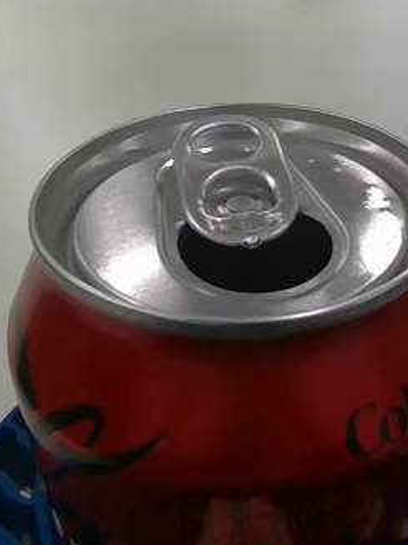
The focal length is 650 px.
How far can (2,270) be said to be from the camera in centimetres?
26.3

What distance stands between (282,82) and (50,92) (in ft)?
0.448

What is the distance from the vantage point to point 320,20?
0.453 m

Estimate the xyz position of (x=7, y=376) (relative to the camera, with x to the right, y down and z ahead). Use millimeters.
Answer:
(-65, 33, 228)

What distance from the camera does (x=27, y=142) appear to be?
0.330 m

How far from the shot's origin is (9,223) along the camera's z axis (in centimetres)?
28.3

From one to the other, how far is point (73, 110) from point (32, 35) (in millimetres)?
108

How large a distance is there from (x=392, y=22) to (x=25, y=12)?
0.267 m

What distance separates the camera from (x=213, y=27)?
43.9cm

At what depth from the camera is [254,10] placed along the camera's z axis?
0.464 m

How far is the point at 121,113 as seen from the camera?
0.351 metres

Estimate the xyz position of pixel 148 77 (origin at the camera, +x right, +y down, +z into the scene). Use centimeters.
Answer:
(-3.4, -11.7, 38.3)

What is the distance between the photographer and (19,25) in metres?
0.434

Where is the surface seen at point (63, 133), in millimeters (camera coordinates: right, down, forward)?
(-72, -72, 336)

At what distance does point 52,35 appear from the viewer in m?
0.424
